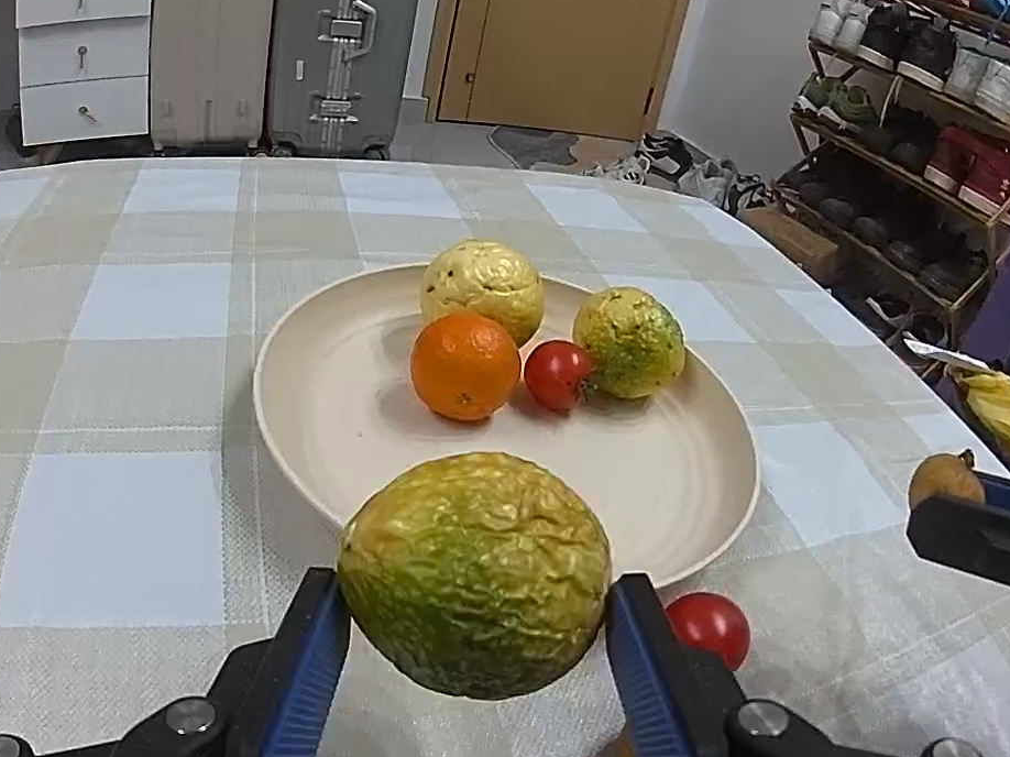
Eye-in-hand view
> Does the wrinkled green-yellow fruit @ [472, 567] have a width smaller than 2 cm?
No.
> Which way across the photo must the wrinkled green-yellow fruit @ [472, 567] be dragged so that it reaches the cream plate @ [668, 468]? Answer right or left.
Right.
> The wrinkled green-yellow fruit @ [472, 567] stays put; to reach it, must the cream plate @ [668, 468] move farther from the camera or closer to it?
Closer.
